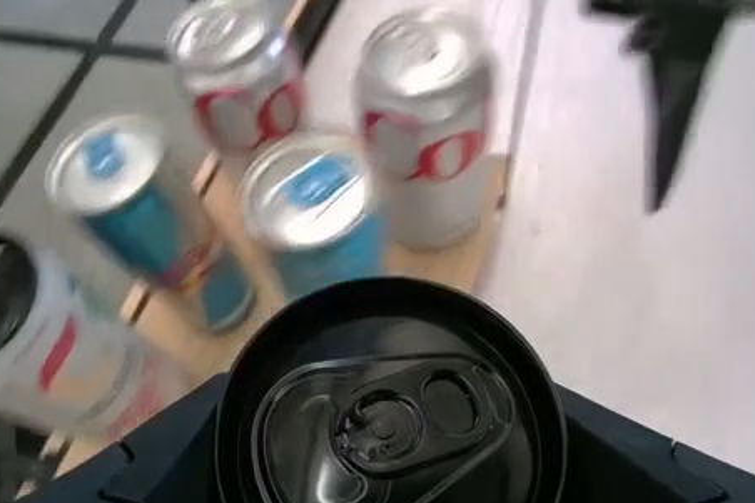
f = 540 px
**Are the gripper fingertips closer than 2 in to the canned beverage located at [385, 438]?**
Yes.

